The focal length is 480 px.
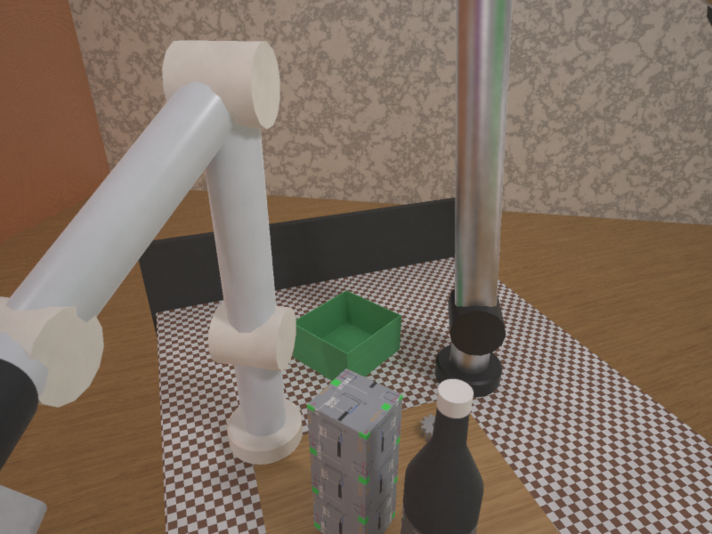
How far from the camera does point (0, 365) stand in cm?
34.4

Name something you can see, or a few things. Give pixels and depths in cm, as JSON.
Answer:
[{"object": "box", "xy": [354, 455], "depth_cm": 50.9}, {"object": "bin", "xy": [345, 333], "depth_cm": 99.3}, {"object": "bottle", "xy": [444, 472], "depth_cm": 43.6}]

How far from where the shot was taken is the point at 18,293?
410 mm

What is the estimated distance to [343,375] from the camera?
56.5 centimetres

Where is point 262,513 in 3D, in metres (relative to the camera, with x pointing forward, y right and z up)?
(0.642, -0.124, -0.327)

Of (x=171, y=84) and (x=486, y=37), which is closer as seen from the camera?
(x=171, y=84)

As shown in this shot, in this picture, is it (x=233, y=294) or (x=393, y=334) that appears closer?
(x=233, y=294)

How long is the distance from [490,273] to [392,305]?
0.373 m

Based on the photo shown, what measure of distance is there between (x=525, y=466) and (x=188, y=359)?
61.9 centimetres

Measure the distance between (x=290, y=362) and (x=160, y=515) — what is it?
101.0 centimetres

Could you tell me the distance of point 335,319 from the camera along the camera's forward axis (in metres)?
0.993

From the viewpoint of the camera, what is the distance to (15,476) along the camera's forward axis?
5.483 ft

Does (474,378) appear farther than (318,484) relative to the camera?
Yes

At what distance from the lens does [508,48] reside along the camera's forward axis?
61.1 centimetres

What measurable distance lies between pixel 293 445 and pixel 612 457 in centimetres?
47.8

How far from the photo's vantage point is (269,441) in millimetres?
704

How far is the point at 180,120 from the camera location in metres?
0.461

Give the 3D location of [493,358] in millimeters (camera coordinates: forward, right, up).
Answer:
(873, 248, -165)
